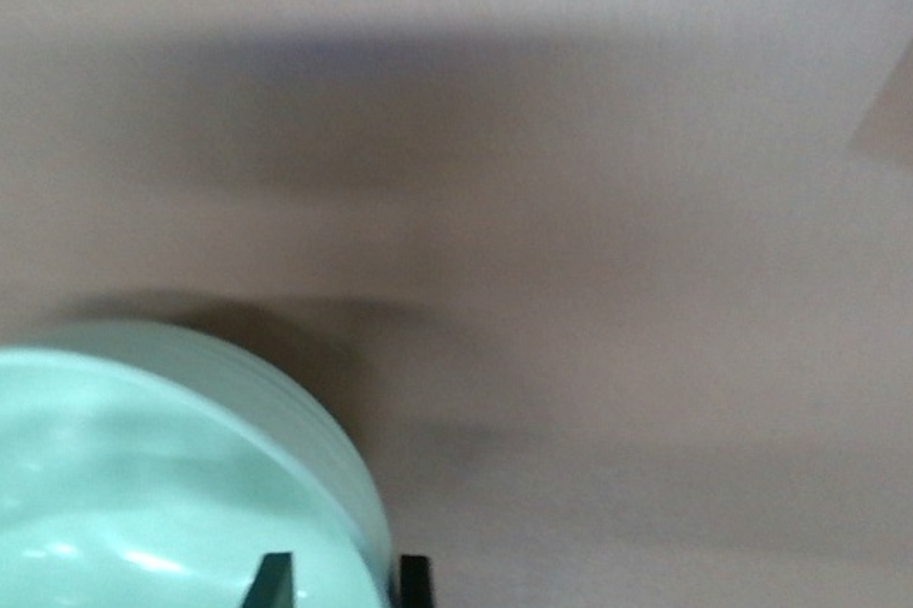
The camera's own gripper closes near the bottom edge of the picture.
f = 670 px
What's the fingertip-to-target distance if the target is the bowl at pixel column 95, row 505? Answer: About 9.1 cm.
